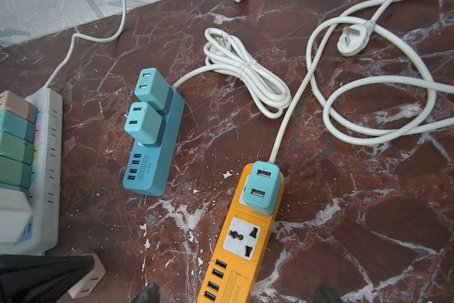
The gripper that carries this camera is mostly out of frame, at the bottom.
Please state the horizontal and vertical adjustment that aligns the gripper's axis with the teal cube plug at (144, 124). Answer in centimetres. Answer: left by 11.5, up by 2.9
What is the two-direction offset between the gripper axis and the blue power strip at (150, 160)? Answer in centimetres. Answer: left by 12.1, down by 2.2
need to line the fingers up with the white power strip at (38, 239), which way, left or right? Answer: left
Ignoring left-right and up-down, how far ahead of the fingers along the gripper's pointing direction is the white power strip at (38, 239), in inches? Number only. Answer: 6.4
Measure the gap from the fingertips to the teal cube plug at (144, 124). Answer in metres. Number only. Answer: 0.225
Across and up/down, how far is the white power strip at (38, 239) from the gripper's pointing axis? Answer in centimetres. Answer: left by 29.0, down by 12.2
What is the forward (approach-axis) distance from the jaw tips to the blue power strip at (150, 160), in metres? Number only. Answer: 0.202
